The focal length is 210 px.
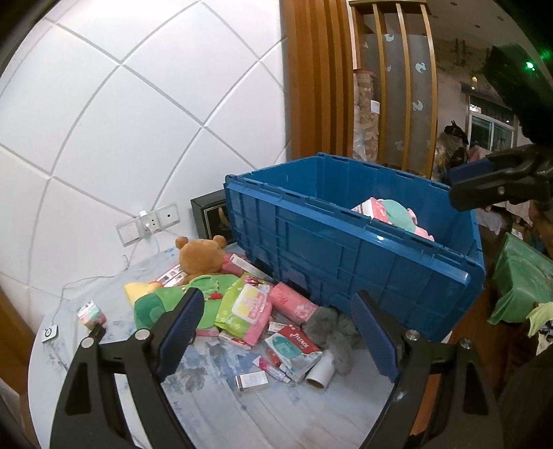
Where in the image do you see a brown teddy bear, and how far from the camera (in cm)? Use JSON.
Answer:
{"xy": [200, 255], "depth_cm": 52.7}

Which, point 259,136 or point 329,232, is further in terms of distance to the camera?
point 259,136

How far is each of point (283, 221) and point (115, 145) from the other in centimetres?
60.4

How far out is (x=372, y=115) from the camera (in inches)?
48.15

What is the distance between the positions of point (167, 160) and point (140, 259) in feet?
1.263

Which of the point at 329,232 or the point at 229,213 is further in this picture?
the point at 229,213

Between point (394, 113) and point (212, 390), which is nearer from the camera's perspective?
point (212, 390)

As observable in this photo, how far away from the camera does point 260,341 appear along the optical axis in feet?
1.424

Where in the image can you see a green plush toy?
(172, 300)

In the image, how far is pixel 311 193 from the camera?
0.777 meters

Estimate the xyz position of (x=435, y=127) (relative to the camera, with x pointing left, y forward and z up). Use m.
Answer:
(-1.198, 1.108, 0.782)

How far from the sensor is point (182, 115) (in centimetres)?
63.0

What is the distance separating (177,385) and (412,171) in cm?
191.5

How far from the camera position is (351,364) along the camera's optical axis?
33.9cm

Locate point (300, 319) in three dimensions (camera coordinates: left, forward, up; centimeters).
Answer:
(-5.3, 41.1, -18.3)

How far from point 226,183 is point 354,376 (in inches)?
21.13

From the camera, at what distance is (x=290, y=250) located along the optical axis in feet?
1.412

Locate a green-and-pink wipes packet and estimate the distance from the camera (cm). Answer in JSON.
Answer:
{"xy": [247, 307], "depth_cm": 45.1}

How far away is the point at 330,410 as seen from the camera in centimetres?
27.8

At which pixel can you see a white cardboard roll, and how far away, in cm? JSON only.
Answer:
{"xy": [319, 373], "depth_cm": 31.9}

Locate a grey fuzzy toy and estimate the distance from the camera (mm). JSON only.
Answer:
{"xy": [335, 328], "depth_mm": 375}

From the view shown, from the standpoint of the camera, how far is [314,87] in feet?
2.829
